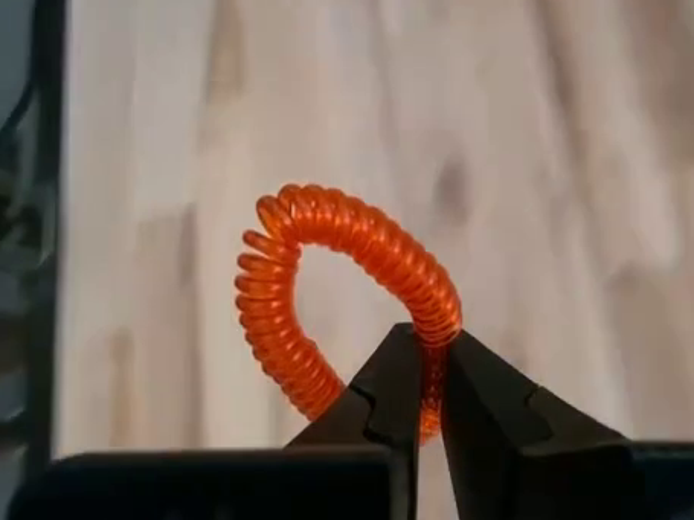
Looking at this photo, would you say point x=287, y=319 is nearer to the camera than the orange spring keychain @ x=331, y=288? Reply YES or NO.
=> YES
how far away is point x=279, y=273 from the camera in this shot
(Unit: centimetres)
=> That's 9.9 centimetres.
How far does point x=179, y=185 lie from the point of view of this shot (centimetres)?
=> 33.9 centimetres.
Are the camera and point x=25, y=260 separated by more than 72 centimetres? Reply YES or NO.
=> NO
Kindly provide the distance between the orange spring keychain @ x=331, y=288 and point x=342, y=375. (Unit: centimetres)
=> Looks like 5.1 centimetres.
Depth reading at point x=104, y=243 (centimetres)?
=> 34.5 centimetres.
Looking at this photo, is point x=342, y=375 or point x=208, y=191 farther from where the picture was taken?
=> Farther: point x=208, y=191
